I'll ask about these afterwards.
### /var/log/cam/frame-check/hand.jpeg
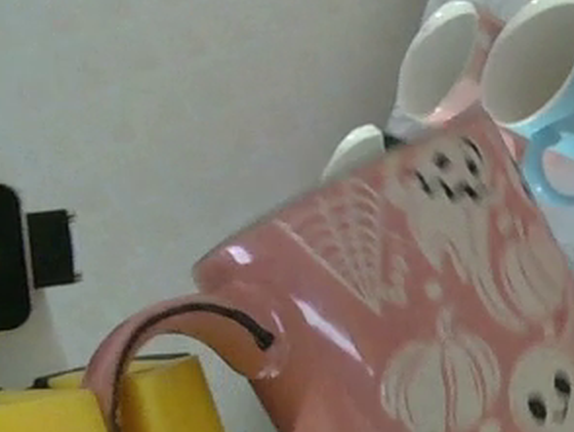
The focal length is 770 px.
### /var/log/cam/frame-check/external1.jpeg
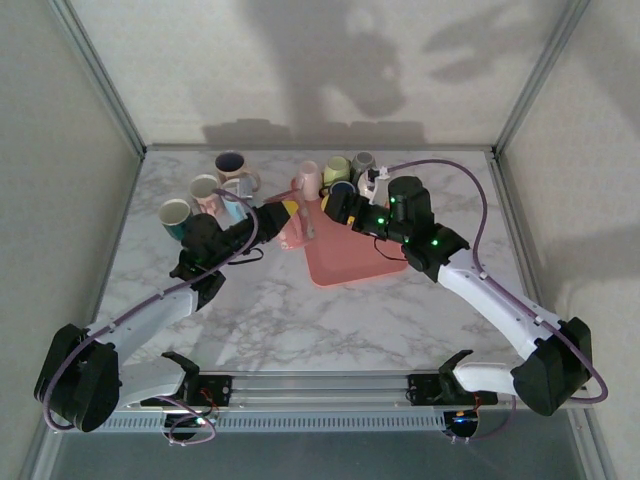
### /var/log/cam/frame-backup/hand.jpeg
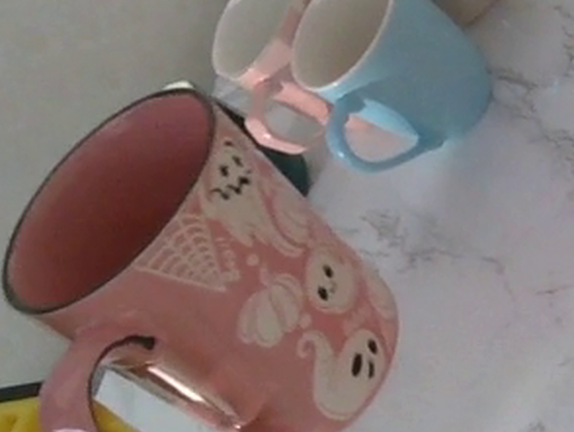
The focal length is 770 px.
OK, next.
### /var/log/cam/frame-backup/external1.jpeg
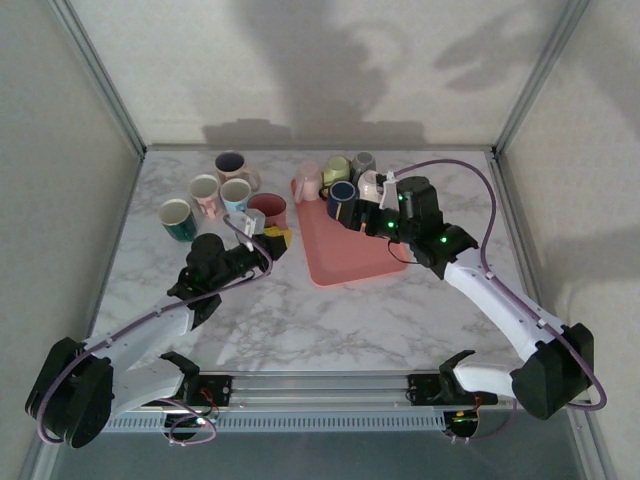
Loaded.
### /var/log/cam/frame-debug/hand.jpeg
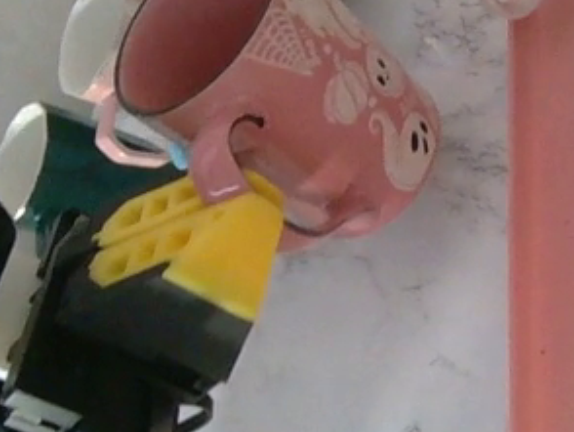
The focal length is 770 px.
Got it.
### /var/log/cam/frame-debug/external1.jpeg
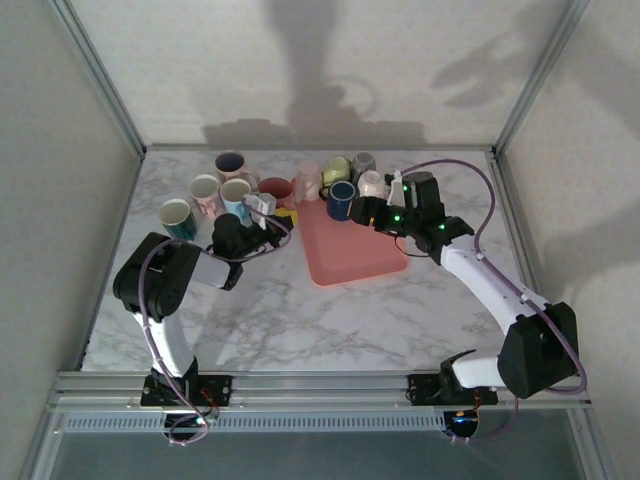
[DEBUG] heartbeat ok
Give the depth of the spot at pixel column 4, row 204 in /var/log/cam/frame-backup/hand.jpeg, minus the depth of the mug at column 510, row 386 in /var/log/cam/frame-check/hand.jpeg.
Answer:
571 millimeters.
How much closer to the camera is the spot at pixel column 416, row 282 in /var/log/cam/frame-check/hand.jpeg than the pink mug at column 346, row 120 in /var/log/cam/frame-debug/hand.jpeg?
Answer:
141 millimeters.
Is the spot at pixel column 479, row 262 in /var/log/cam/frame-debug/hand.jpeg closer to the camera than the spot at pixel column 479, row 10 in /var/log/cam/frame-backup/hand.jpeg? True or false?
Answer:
True.
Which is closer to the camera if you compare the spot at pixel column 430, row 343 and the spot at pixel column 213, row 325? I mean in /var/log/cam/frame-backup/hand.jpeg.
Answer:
The spot at pixel column 213, row 325.
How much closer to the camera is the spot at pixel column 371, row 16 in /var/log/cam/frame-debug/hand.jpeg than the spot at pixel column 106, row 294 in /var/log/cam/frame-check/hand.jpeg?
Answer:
248 millimeters.
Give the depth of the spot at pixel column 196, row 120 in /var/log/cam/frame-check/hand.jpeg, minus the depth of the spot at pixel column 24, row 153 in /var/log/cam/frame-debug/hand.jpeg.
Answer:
195 millimeters.
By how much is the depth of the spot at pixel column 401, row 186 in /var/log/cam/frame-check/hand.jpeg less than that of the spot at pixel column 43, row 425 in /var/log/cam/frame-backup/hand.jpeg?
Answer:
55 millimeters.
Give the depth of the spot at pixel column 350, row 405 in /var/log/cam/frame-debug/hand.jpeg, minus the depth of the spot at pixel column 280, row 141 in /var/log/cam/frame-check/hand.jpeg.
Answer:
-368 millimeters.
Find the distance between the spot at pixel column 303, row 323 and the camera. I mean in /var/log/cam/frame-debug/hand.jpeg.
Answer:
442 millimeters.
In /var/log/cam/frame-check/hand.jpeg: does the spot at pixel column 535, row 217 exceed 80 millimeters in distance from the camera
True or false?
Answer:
True.
